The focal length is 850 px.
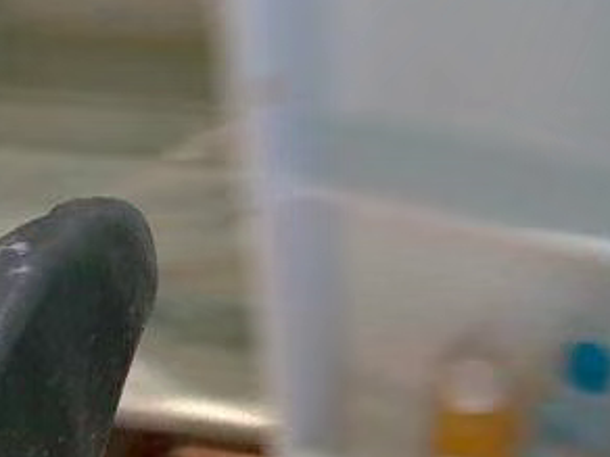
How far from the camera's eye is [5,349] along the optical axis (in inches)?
2.63

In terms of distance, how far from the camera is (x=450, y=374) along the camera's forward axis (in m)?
0.556

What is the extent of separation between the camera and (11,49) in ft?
3.084

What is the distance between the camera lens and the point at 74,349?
79 millimetres

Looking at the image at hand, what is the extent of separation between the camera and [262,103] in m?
0.415

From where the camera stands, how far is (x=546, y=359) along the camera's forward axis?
524mm

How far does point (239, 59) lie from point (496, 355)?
0.263 meters

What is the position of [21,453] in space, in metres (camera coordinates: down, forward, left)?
(0.018, 0.069, 0.022)

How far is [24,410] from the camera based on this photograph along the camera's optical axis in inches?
2.72

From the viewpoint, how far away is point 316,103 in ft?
1.425

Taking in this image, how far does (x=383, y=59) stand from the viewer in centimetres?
42.2

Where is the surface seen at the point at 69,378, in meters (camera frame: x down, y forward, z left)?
(0.014, 0.079, 0.021)

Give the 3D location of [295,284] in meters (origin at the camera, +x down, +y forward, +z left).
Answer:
(0.033, 0.491, 0.005)
